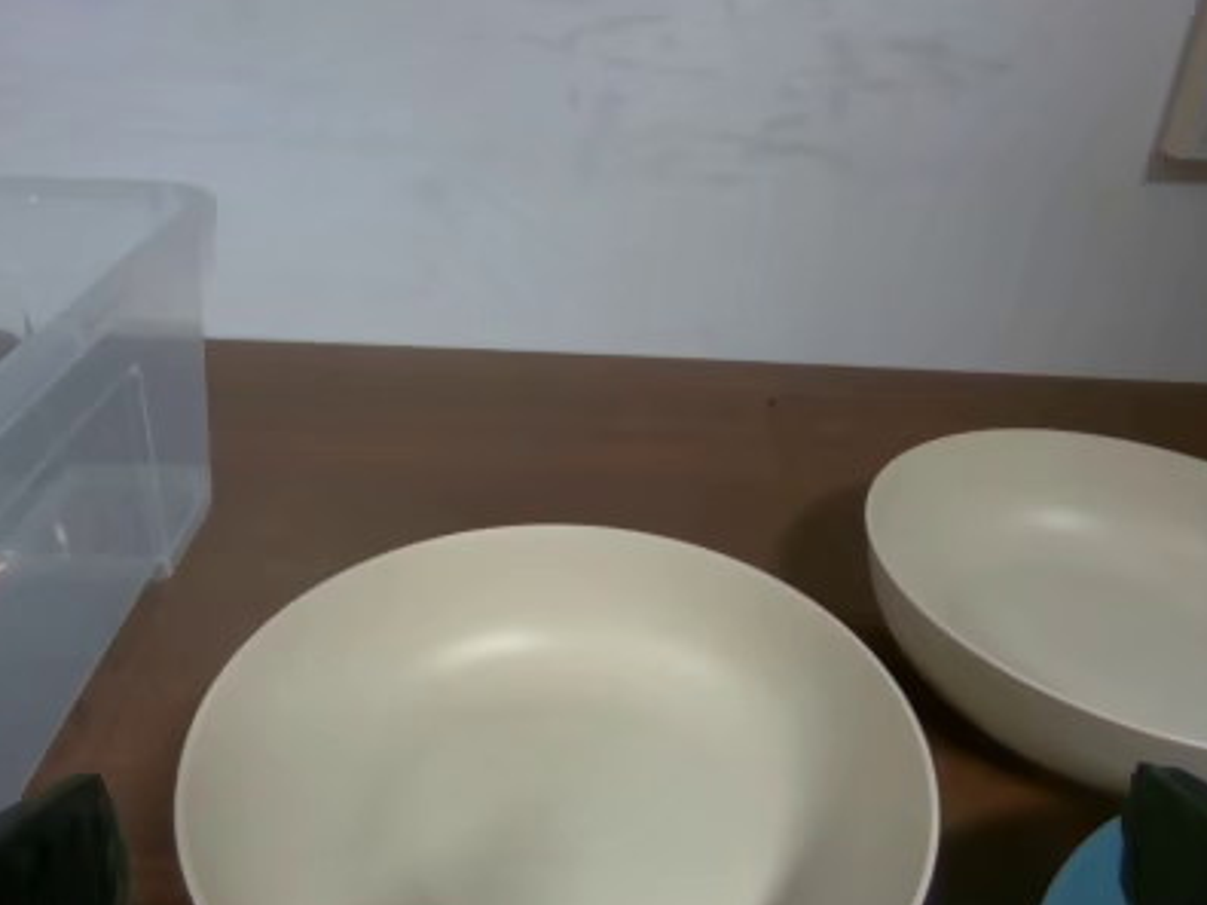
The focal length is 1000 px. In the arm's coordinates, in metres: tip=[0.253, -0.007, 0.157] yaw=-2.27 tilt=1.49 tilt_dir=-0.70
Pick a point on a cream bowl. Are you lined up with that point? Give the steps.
Cream bowl: pixel (557, 775)
Where the gripper would land, going straight down: below the picture
Offset right in the picture ≈ -0.006 m
Offset up in the picture ≈ 0.167 m
Picture right, in the arm's axes = (cos(yaw), sin(yaw)) = (cos(-2.27), sin(-2.27)) = (-0.644, -0.765)
Picture up, in the arm's axes = (-sin(yaw), cos(yaw)) = (0.765, -0.644)
Move = offset right × picture right + offset up × picture up = -0.006 × (-0.644, -0.765) + 0.167 × (0.765, -0.644) = (0.132, -0.103) m
Target = tip + move = (0.253, -0.007) + (0.132, -0.103) = (0.385, -0.110) m
Distance to move = √(0.132² + (-0.103)²) = 0.167 m
Lined up (within 0.02 m)? 0.167 ≥ 0.02, so no
